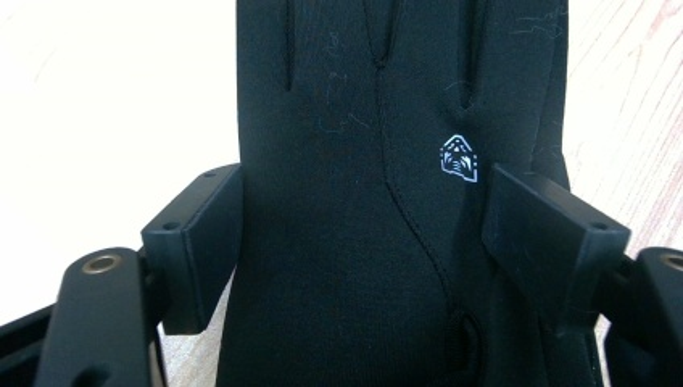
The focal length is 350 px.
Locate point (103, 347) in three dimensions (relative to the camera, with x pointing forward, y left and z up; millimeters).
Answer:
(50, 34, -22)

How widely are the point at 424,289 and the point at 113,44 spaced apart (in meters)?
0.133

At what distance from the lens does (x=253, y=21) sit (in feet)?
0.359

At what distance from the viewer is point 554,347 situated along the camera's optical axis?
8.9 centimetres

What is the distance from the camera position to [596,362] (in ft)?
0.288

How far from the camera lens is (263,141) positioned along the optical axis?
0.329 ft

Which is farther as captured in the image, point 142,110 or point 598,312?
point 142,110

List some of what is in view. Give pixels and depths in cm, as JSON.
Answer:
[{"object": "glove", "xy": [363, 200], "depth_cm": 9.7}]

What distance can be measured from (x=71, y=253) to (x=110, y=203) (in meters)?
0.018

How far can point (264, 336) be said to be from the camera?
88 millimetres

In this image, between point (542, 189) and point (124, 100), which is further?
point (124, 100)

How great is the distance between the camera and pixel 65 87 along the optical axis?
0.118 m

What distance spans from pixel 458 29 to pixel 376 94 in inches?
1.42

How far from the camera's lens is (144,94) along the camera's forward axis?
0.389 ft

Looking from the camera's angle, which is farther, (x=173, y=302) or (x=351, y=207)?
(x=351, y=207)

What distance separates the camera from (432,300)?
0.297 ft

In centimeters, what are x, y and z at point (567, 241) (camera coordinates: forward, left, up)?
(7.1, -4.6, -1.0)
